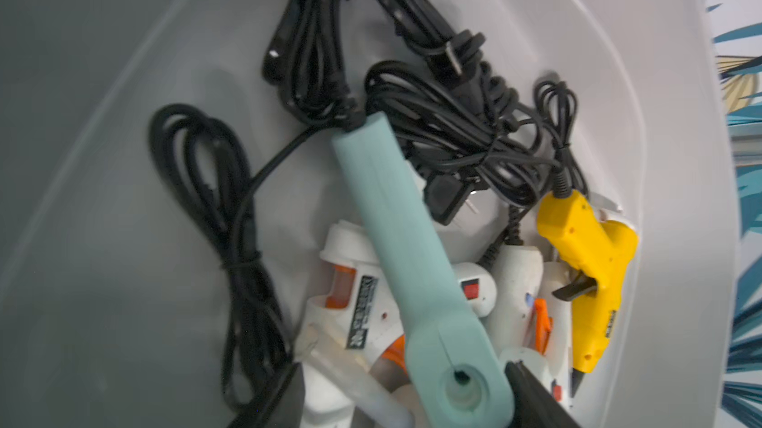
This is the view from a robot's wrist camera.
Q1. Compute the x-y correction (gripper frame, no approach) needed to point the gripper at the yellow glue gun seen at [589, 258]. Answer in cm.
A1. Shift 12.8 cm right and 3.5 cm down.

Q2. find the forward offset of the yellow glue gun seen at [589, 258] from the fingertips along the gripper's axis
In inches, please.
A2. Approx. 4.3 in.

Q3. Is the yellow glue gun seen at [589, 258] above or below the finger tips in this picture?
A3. In the picture, the yellow glue gun seen at [589, 258] is above the finger tips.

